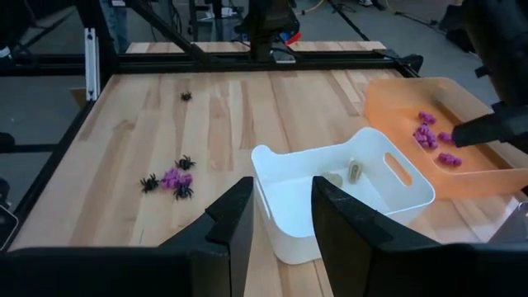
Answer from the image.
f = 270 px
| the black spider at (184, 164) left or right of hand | left |
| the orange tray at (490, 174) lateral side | right |
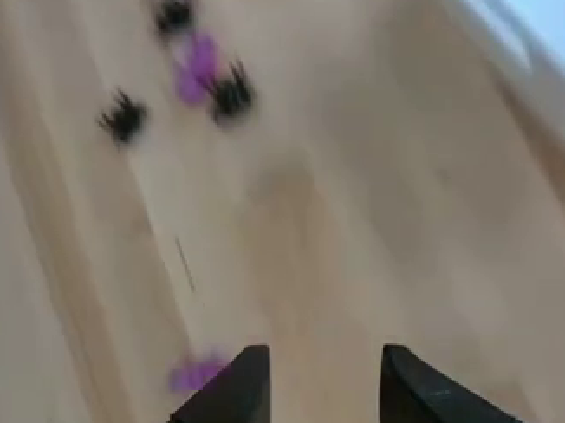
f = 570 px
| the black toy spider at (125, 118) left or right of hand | left |
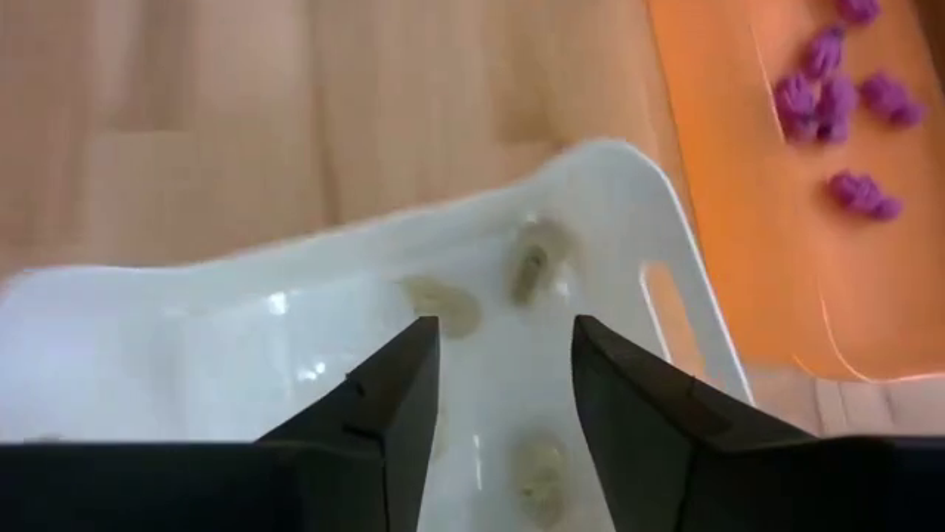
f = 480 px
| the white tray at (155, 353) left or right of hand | left |
